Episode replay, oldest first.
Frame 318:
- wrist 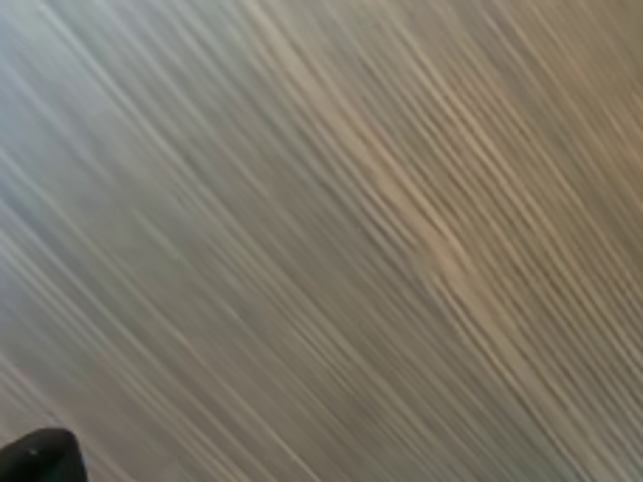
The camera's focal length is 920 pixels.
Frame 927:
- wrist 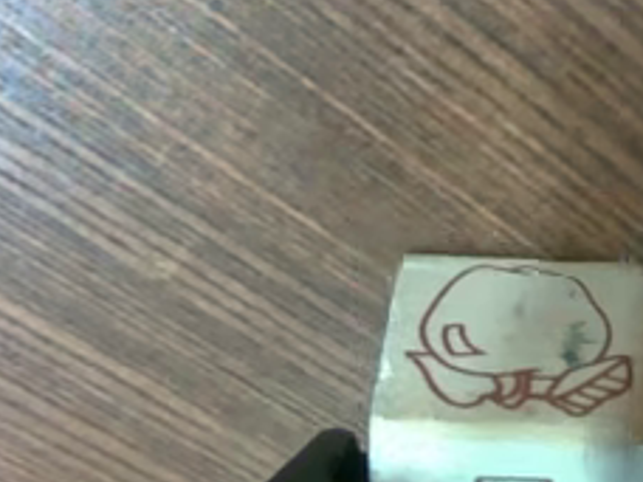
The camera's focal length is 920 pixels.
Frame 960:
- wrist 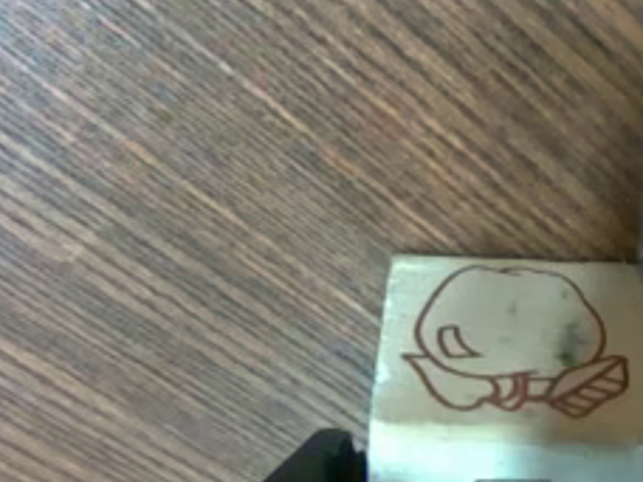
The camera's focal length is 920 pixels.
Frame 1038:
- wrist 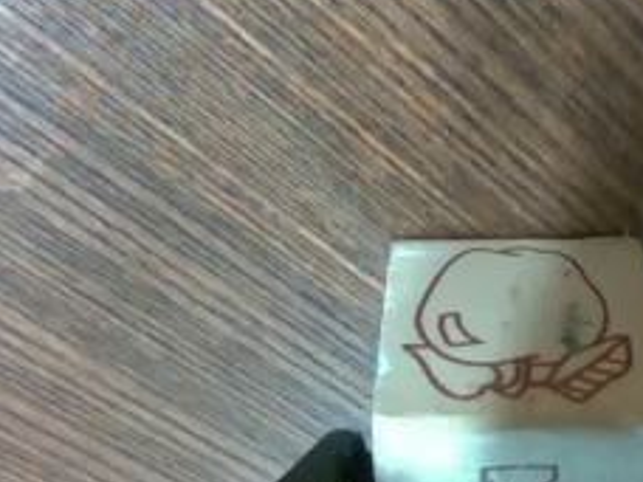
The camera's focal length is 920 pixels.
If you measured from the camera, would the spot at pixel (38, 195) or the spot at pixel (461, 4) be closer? That would be the spot at pixel (461, 4).
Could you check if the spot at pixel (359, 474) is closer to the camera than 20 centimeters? yep
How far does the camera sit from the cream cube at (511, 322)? Its depth is about 9.7 centimeters.
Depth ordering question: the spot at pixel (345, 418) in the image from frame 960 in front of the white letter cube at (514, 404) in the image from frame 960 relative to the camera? nope
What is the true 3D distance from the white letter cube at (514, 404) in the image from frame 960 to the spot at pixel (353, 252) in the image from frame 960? Roughly 3.0 centimeters.
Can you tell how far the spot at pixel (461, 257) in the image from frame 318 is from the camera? I'd say 24.8 centimeters.
